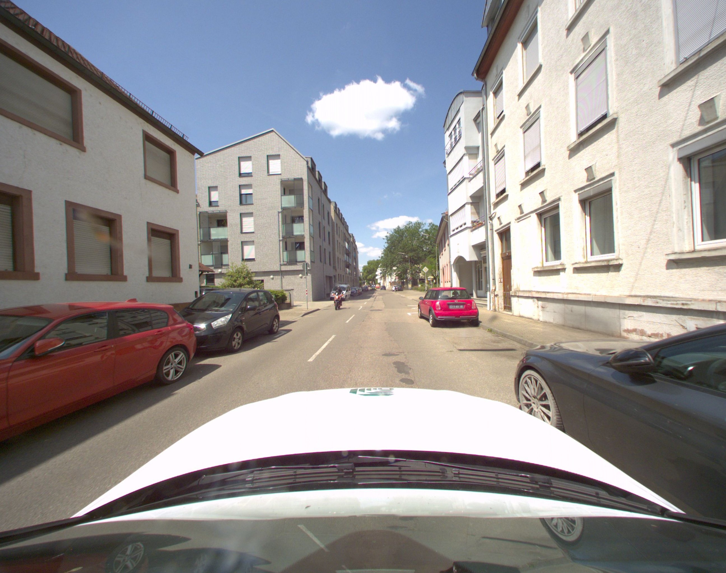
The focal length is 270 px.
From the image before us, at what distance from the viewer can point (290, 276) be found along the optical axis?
91.4 feet

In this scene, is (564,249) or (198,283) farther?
(198,283)

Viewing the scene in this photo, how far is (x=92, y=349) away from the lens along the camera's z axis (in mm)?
3525

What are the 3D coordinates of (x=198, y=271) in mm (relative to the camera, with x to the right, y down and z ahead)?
(-6741, -533, 10783)

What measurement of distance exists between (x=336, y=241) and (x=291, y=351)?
4000cm

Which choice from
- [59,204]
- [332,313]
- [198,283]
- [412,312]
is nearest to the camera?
[59,204]

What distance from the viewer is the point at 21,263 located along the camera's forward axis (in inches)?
219

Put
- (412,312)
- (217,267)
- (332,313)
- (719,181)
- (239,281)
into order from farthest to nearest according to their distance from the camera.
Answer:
1. (217,267)
2. (239,281)
3. (332,313)
4. (412,312)
5. (719,181)

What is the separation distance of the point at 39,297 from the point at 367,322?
8.88 metres

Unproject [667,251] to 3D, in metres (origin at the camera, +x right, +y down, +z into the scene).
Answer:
(5.63, -0.62, 5.10)

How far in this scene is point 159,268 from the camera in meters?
9.15

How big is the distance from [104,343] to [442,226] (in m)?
24.4

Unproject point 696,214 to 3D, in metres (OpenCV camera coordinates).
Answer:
(5.81, -1.24, 4.81)

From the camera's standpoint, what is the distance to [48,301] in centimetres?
593

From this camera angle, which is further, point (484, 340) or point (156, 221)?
point (156, 221)

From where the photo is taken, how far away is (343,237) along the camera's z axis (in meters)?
55.3

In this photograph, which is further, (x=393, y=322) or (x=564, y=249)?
(x=393, y=322)

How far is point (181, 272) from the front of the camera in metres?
9.84

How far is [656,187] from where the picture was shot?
5248 mm

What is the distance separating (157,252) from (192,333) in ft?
18.4

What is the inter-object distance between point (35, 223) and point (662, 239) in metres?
12.7

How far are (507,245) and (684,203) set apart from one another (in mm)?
7067

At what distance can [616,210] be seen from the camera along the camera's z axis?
6.13 meters
